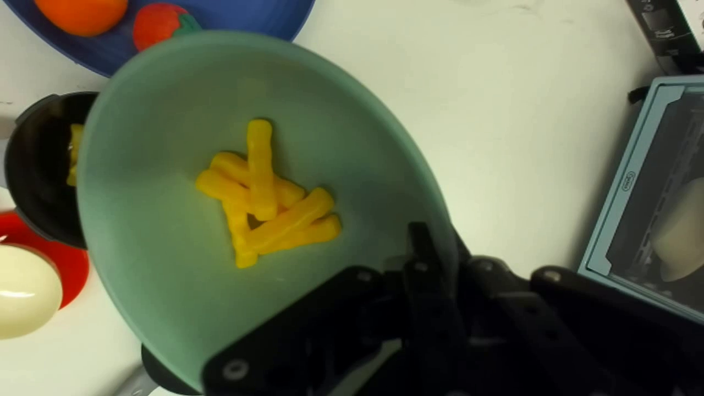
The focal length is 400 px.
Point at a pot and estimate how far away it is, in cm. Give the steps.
Position in the image: (36, 165)
Edges: (42, 235), (53, 95)
Span in pixels = sqrt((53 - 42)^2 + (235 - 95)^2) = 140 px
Actual span ≈ 9.4 cm
Depth = focal length * actual span / span in pixels = 400 * 9.4 / 140 = 26.9 cm
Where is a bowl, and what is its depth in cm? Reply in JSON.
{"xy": [159, 220], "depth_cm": 20.5}
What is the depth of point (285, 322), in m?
0.100
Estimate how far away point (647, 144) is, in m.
0.542
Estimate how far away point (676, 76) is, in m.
0.569
